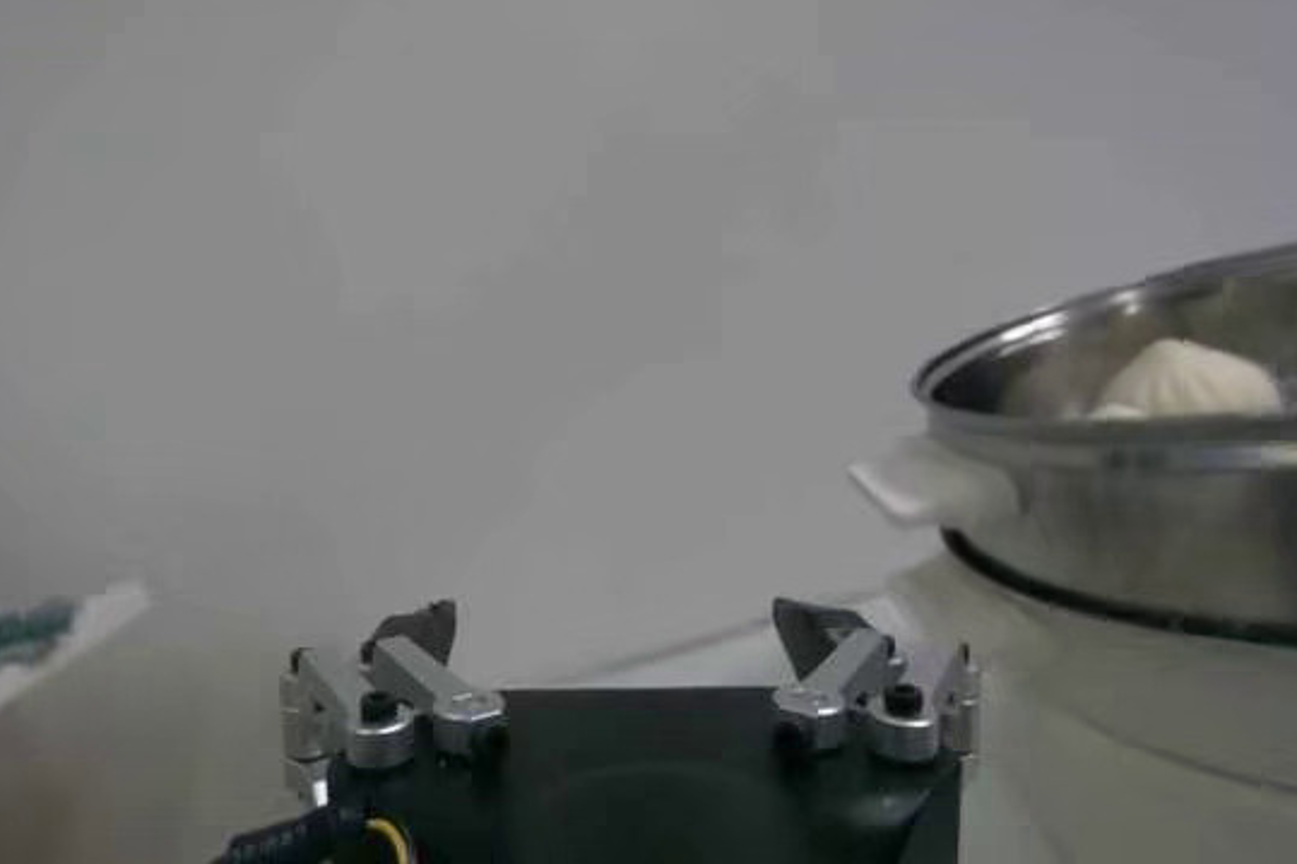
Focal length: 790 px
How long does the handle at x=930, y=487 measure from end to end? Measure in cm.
Best guess, 6.5 cm.
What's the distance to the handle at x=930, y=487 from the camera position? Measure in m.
Depth: 0.307 m.
